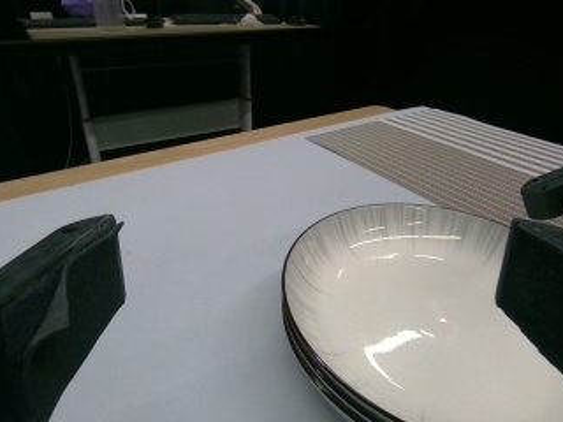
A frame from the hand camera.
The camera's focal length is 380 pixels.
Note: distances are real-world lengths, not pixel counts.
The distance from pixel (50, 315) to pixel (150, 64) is 173.1cm.
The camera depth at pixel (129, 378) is 21.2cm.
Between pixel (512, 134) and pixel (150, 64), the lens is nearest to pixel (512, 134).
